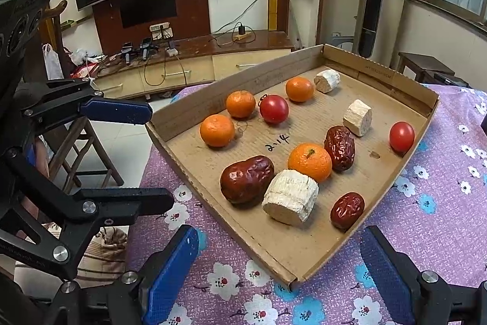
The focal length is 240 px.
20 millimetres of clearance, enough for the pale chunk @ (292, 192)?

No.

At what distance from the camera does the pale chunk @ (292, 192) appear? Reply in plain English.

Roughly 161 millimetres from the viewpoint.

